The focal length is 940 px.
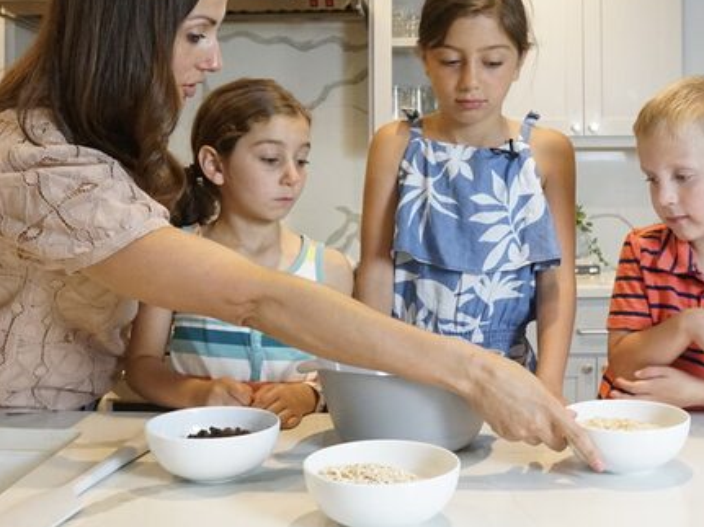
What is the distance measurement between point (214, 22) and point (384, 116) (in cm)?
191

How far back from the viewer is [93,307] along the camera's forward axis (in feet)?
4.25

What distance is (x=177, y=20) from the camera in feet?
3.77

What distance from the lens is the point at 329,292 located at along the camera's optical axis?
1.03m

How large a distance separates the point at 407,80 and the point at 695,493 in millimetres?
2419

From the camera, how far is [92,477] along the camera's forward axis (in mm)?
1026

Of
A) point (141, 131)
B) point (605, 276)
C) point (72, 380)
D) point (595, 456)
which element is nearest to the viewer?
point (595, 456)

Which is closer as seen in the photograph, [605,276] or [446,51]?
[446,51]

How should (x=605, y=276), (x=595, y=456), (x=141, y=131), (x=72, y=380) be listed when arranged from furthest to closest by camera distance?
(x=605, y=276)
(x=72, y=380)
(x=141, y=131)
(x=595, y=456)

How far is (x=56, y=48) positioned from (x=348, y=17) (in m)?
2.26

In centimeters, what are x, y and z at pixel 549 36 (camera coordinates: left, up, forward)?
(-66, 76, 305)

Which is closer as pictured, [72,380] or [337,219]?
[72,380]

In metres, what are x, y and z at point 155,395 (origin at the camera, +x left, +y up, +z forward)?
(0.28, -0.19, 1.39)

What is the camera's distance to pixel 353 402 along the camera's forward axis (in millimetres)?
1076

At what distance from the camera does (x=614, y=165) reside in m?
3.32

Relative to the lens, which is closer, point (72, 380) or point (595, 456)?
point (595, 456)

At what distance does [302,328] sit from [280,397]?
1.01 ft

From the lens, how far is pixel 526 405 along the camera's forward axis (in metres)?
0.97

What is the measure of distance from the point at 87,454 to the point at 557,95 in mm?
2287

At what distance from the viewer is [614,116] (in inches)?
120

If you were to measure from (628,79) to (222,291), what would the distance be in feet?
7.71

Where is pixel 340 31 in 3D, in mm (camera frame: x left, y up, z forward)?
(41, 849, 3402)

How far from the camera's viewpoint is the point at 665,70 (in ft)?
9.94
